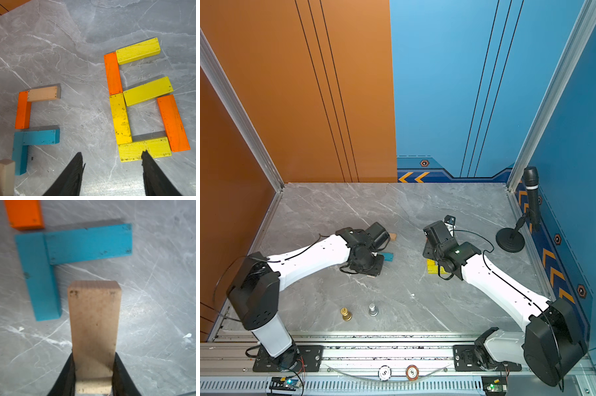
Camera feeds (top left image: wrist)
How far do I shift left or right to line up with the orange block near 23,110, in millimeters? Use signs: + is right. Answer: -230
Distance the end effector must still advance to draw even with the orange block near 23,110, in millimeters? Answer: 171
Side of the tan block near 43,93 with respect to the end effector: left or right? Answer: left
